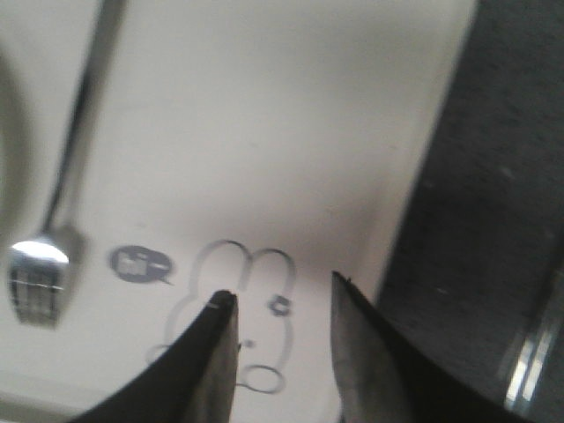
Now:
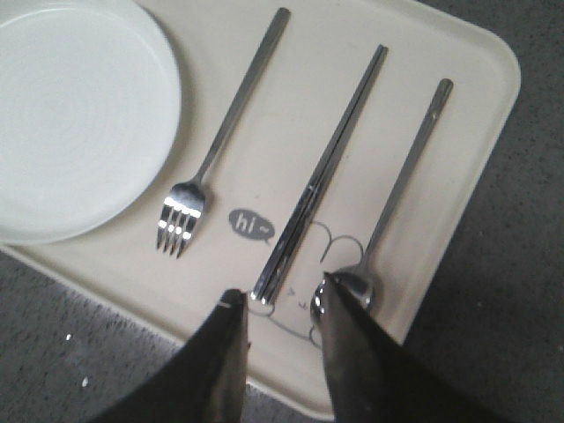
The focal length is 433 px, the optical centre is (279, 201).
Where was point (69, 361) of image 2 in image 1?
out of view
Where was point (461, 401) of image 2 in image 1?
on the gripper
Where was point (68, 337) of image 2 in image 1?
out of view
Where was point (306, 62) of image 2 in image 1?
[163, 16]
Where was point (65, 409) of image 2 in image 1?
out of view
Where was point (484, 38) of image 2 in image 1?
out of view
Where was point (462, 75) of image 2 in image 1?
out of view
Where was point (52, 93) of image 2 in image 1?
out of view
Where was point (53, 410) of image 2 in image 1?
out of view
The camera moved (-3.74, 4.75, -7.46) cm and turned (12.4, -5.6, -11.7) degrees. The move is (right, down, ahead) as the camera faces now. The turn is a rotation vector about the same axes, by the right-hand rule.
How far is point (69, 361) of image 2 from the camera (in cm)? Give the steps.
In image 1: out of view, so can't triangulate
Estimated depth ~ 27.2 cm
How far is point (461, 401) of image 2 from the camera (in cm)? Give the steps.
In image 1: it moves with the camera, so can't triangulate
Estimated depth ~ 6.6 cm
